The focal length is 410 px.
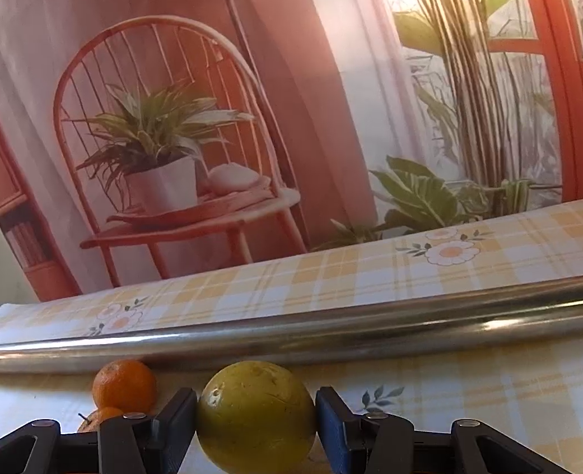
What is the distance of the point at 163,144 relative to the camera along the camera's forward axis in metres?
0.655

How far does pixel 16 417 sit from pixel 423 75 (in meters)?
0.573

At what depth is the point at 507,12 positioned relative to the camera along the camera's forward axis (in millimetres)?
430

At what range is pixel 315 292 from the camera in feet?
0.950

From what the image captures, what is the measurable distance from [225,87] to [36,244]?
0.589 metres

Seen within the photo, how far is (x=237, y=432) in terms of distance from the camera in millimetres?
121

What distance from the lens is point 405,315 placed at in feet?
0.628

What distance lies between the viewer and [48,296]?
0.905 meters

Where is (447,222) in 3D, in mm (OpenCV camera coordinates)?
(226, -26, 585)

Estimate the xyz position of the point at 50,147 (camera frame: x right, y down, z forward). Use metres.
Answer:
(-0.459, -0.189, 0.711)

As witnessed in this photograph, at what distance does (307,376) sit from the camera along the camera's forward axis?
207 millimetres

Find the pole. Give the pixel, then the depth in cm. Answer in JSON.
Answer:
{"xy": [332, 339], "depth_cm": 20.0}

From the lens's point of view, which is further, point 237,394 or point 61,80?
point 61,80

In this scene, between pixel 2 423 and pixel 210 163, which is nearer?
pixel 2 423

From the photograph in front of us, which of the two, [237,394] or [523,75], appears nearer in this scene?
[237,394]

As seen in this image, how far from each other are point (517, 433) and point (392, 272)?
15.8 centimetres

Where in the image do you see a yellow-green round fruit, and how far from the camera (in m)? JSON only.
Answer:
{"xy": [256, 420], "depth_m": 0.122}

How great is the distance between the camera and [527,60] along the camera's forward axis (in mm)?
448

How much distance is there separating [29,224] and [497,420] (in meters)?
0.949
